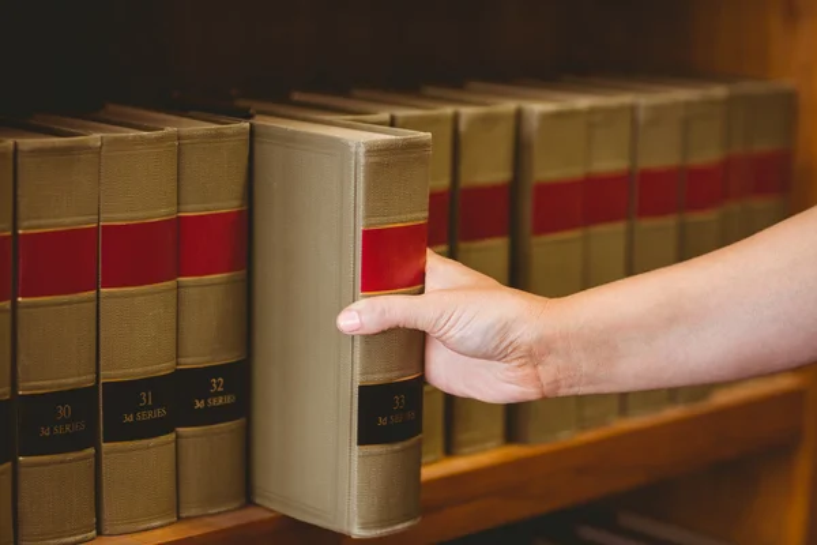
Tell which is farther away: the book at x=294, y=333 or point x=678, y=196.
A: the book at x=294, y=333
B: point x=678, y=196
B
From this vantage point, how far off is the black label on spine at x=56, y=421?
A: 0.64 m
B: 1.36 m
B
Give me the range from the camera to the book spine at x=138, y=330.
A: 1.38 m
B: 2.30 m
A
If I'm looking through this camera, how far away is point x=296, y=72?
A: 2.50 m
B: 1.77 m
B
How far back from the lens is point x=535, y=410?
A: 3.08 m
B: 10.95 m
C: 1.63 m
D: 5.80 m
C
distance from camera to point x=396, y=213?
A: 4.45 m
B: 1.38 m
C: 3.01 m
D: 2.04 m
B
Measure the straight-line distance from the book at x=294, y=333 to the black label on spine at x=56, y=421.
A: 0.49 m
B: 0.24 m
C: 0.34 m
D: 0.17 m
D
